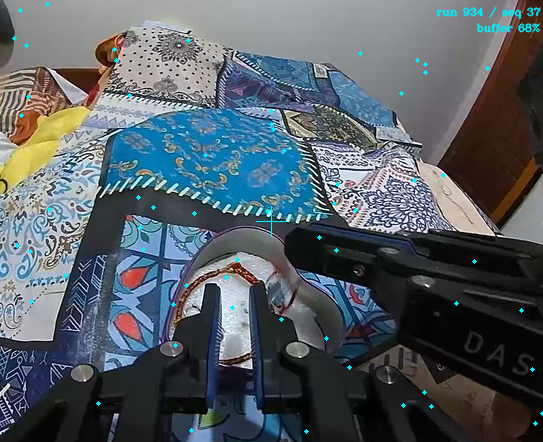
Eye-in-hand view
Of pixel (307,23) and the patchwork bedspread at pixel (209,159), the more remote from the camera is pixel (307,23).
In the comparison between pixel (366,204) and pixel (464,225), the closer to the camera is pixel (366,204).
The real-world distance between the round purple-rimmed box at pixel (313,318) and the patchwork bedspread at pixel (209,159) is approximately 7 in.
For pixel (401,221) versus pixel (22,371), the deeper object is pixel (401,221).
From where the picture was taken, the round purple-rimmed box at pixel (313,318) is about 7 in away.
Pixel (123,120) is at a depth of 17 in.
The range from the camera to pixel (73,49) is 40 in.
